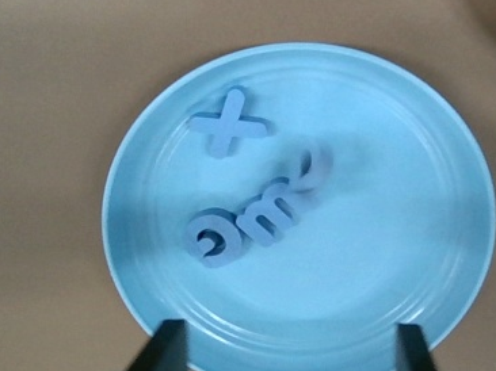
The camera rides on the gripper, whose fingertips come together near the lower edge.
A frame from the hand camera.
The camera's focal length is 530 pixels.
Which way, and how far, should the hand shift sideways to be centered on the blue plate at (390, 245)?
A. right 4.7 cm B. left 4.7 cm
A
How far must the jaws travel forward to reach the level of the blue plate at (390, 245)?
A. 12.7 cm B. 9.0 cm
A
